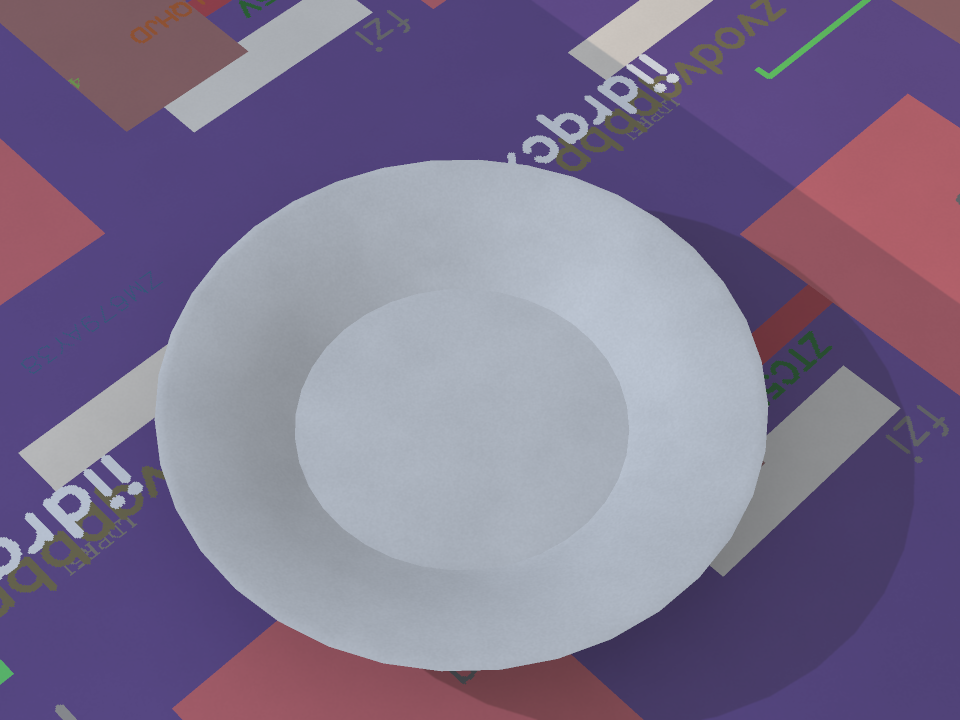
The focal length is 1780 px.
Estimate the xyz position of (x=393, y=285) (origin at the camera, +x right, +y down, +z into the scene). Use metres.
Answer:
(-0.024, -0.021, 0.492)

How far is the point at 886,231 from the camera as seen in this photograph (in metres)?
0.512

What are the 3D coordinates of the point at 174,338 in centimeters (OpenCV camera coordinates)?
(-8.0, -0.6, 46.5)

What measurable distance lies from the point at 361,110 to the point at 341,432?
0.117 meters

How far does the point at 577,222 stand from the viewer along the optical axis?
1.617 ft

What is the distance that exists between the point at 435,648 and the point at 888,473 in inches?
5.20

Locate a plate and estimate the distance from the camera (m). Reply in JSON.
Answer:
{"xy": [461, 415], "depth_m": 0.470}

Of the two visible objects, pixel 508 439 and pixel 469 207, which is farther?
pixel 469 207

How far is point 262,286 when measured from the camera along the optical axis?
48.0cm

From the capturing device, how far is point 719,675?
17.01 inches

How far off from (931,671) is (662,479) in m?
0.080

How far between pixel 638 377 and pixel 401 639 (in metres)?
0.102

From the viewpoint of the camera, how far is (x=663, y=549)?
435 millimetres

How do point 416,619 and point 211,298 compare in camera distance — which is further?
point 211,298

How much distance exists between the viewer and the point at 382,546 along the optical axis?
0.447 m

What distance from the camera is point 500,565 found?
0.444 metres

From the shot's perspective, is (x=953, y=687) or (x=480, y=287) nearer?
(x=953, y=687)

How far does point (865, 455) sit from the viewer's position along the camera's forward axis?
46.8cm
